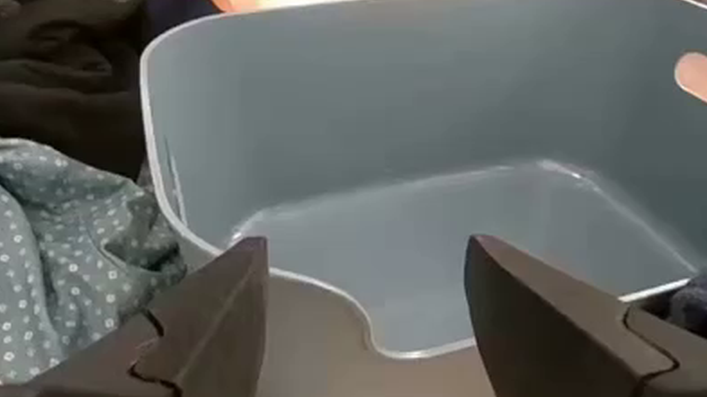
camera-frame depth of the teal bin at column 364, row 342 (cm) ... 16.4
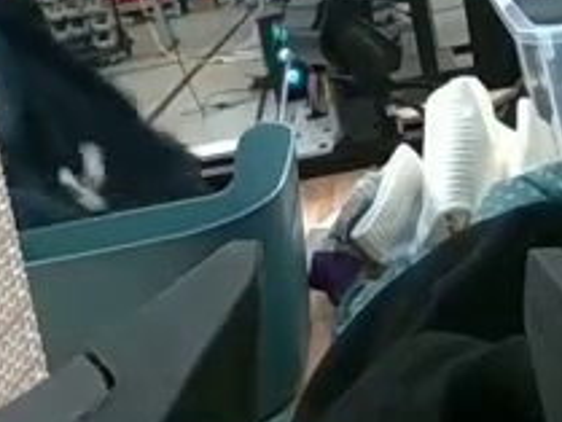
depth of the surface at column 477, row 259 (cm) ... 35.7
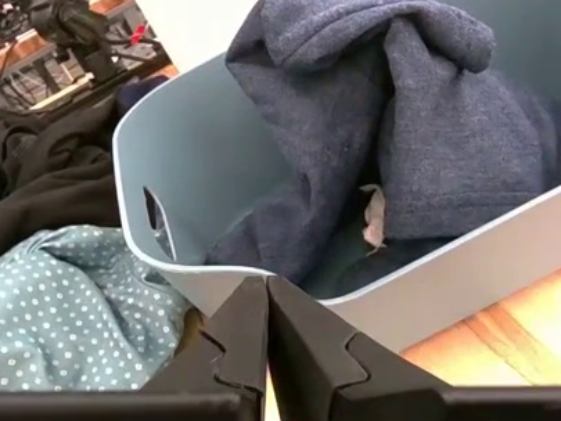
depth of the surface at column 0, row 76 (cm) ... 153.7
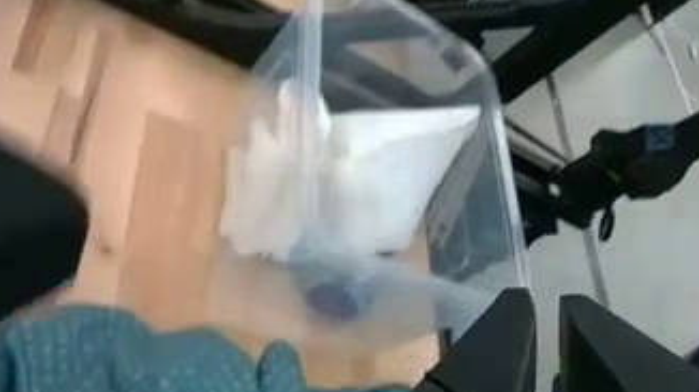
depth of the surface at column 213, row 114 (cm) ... 59.1
